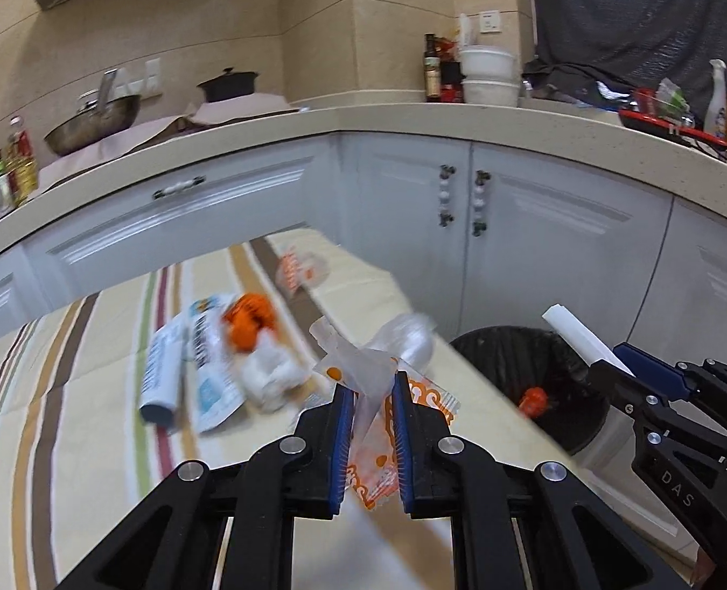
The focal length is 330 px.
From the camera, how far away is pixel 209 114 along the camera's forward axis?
687 mm

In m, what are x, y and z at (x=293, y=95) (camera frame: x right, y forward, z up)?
(-0.277, 1.102, 0.773)

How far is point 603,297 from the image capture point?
407 millimetres

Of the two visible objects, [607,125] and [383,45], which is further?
[383,45]

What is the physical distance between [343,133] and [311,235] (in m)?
0.425

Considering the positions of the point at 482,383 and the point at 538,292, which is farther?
the point at 538,292

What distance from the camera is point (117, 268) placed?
1.879ft

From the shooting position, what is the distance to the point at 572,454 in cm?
30.1

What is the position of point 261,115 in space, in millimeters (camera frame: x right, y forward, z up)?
(-245, 687, 429)

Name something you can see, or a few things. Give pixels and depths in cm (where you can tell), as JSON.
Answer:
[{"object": "striped table", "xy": [50, 438]}, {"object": "blue-white packet", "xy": [211, 384], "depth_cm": 20.4}, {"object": "orange ball", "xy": [249, 322], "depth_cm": 24.9}, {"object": "orange-and-white plastic wrapper", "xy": [373, 438], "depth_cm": 11.0}, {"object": "clear bag", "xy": [405, 338]}, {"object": "rolled tube", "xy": [160, 378], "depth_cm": 20.1}]

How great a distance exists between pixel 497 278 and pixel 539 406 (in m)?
0.241

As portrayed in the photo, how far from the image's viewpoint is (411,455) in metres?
0.074

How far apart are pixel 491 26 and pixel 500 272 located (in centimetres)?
90.1

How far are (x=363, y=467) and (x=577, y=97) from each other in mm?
1024

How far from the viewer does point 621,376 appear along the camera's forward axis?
0.130 meters

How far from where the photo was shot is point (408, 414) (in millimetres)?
91

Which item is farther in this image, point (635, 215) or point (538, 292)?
point (538, 292)

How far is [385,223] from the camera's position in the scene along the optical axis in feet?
2.560
